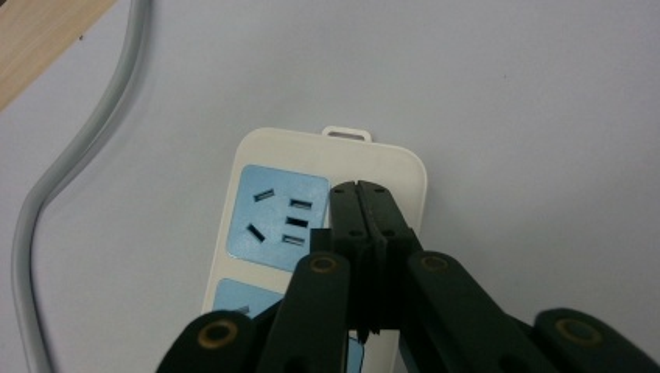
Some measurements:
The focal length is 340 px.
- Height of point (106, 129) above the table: 0.0 inches
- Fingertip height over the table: 1.2 inches
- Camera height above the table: 5.6 inches
